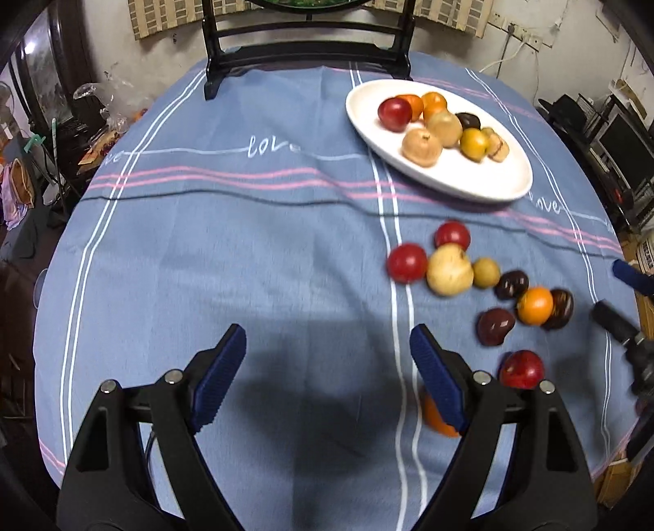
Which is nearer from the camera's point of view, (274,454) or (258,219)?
(274,454)

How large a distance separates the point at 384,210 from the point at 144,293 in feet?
0.723

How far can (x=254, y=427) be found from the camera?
13.2 cm

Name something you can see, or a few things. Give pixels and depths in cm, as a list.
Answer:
- white oval plate (491, 184): 24.1 cm
- pale pear (450, 270): 16.3 cm
- dark wooden chair (307, 49): 32.8 cm
- red apple (522, 369): 13.4 cm

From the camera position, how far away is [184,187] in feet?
0.700

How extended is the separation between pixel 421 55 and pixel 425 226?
0.550 metres

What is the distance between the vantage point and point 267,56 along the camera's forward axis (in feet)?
1.085

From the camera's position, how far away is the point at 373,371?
0.506 ft

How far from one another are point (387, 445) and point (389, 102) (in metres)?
0.324

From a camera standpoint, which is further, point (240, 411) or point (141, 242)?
point (141, 242)

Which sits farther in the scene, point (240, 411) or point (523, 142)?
point (523, 142)

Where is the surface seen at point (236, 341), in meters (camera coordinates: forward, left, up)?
(0.099, 0.039, -0.036)

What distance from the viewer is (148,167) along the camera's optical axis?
22.4cm

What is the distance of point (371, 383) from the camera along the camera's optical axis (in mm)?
150

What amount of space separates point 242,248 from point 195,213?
0.204 feet

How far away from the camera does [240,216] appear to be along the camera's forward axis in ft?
0.666

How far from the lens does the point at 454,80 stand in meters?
0.378

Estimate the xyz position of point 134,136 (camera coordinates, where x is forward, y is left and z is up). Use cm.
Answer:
(24.9, 27.7, 17.6)
